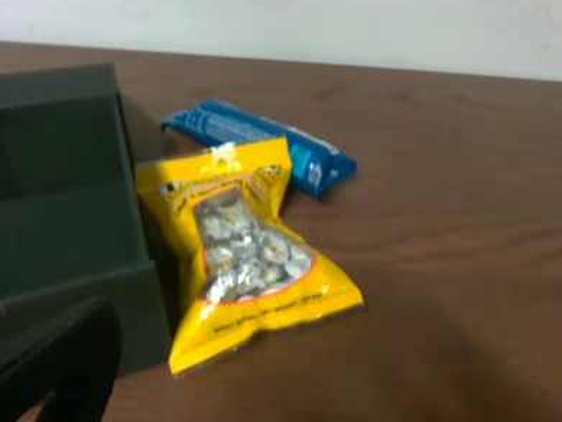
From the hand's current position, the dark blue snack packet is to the left.
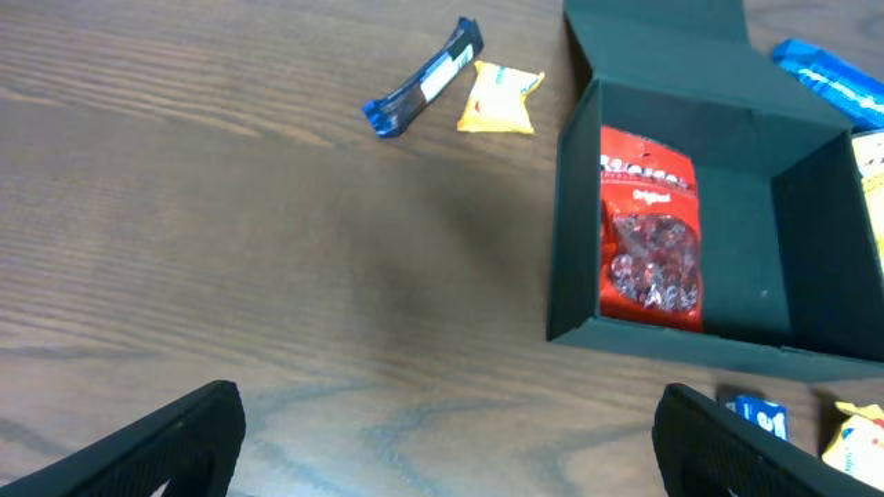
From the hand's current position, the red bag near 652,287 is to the right.
